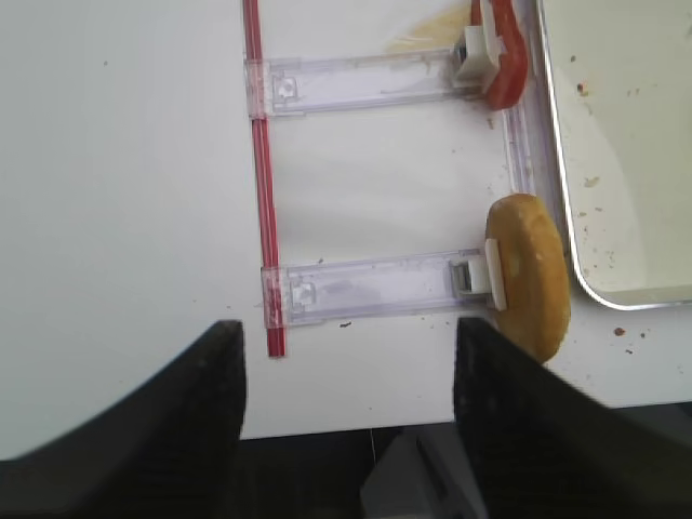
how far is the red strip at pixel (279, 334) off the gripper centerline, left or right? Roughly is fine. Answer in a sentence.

Relative to the jaws, the side-to-side position of the red strip at pixel (279, 334) is 4cm left.

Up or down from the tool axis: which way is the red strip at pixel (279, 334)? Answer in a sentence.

In the tool frame, pointing straight at the red strip at pixel (279, 334) requires the gripper to move down.

